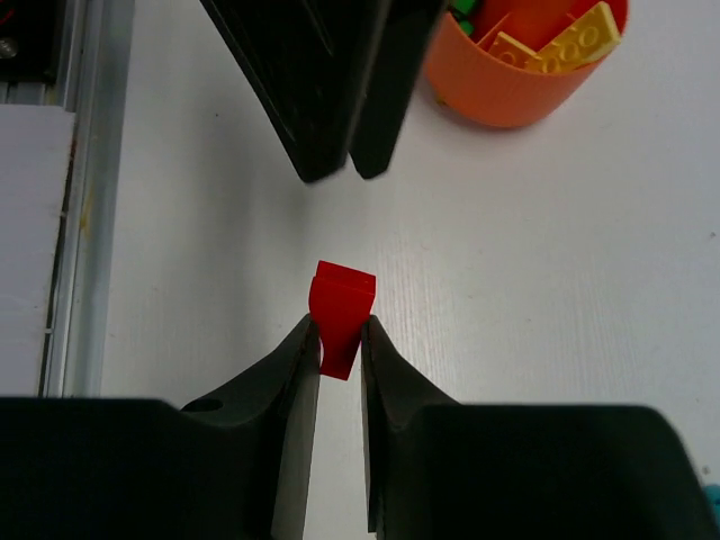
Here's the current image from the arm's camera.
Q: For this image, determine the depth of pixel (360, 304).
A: 13.8 centimetres
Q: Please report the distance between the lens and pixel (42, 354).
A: 32.6 centimetres
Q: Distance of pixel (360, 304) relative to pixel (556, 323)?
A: 28.9 centimetres
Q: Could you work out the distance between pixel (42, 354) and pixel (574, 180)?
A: 46.6 centimetres
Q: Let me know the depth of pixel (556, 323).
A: 37.2 centimetres
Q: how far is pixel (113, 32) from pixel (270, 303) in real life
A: 28.9 centimetres
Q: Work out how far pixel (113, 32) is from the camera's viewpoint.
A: 39.4 centimetres
